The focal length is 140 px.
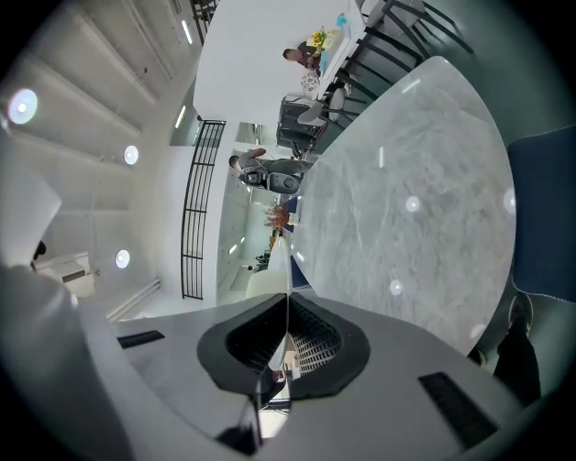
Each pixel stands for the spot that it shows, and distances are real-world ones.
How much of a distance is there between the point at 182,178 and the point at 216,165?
1228 mm

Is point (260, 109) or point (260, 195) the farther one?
point (260, 195)

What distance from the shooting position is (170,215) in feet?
12.22

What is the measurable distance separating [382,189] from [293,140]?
367.6 centimetres

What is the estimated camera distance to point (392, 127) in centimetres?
23.4

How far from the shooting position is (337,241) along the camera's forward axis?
46.3 centimetres

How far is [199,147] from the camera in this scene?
145.69 inches

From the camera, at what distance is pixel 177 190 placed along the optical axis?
3695mm

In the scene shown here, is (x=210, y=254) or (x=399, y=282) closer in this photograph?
(x=399, y=282)

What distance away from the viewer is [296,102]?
2.35 metres

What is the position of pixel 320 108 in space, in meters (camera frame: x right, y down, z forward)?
(0.375, -1.400, 1.264)

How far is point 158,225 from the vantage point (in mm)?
3667

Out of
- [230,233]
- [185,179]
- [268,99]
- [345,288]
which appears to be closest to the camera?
[345,288]

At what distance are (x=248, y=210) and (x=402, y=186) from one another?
21.539 feet

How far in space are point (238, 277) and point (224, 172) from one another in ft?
14.55

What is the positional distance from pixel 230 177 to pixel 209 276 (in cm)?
324.0

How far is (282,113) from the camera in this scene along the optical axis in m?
2.42

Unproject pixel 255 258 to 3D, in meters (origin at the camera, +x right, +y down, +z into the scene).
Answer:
(-1.578, 1.384, 6.599)

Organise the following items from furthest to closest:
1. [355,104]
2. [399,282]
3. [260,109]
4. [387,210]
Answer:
[260,109] > [355,104] > [387,210] > [399,282]

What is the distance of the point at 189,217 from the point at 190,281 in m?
2.16

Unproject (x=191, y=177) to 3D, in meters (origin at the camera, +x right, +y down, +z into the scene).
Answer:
(-3.078, -1.676, 3.735)

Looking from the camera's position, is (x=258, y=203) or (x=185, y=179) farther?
(x=258, y=203)

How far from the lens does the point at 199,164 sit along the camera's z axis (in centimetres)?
373.2
